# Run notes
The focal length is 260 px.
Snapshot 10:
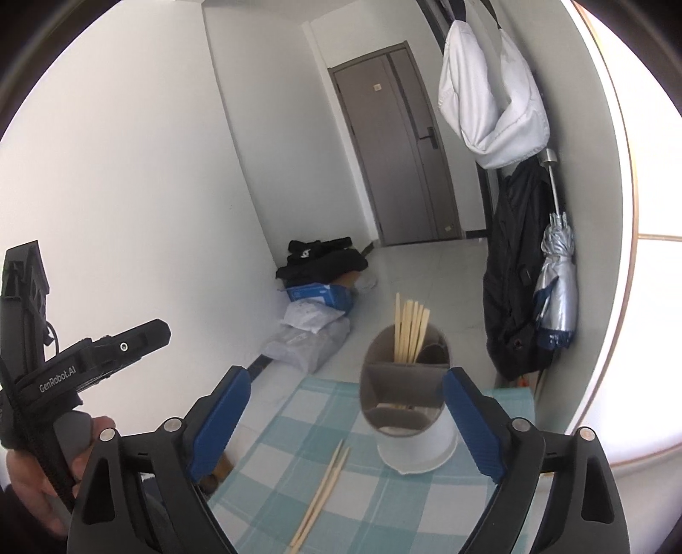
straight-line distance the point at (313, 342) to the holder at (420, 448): 1.0 m
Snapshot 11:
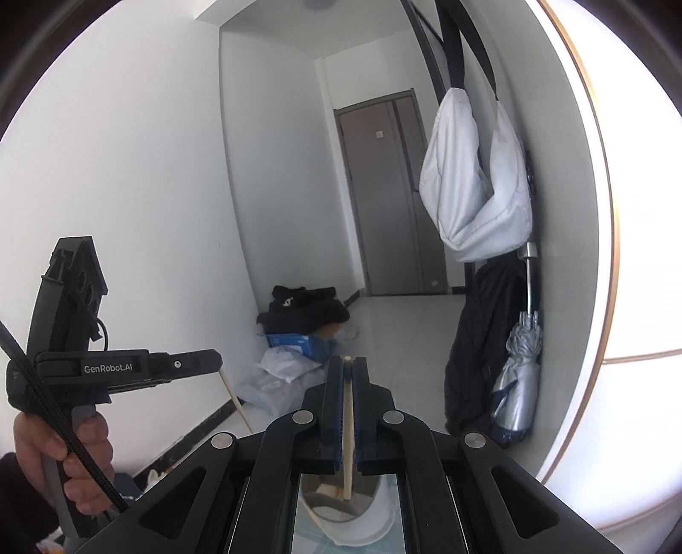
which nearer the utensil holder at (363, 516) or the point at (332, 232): the utensil holder at (363, 516)
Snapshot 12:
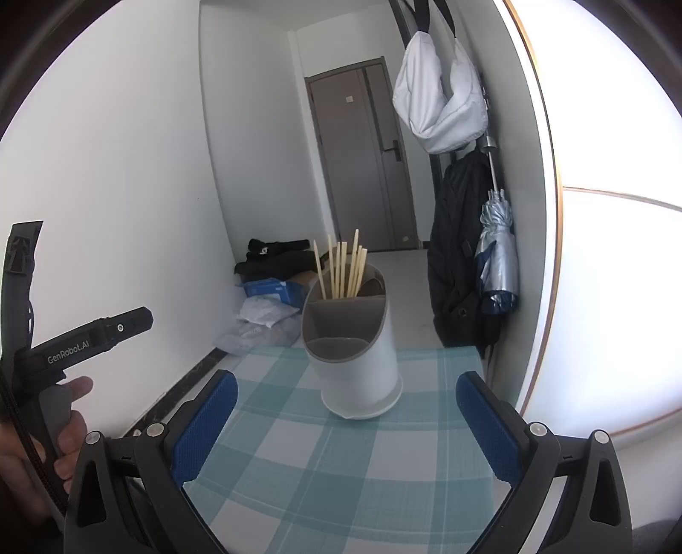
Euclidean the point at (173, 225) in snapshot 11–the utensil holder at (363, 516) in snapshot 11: 1.2 m
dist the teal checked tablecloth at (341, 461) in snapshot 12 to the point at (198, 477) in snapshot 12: 0.2 m
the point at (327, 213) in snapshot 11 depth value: 2.2 m
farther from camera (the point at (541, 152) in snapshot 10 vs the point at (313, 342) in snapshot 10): the point at (313, 342) in snapshot 10
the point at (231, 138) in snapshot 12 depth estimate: 1.3 m
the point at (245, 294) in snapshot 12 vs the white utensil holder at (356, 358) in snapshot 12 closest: the white utensil holder at (356, 358) in snapshot 12
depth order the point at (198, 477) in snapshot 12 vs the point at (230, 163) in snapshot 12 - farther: the point at (230, 163) in snapshot 12
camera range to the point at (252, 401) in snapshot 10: 1.1 m
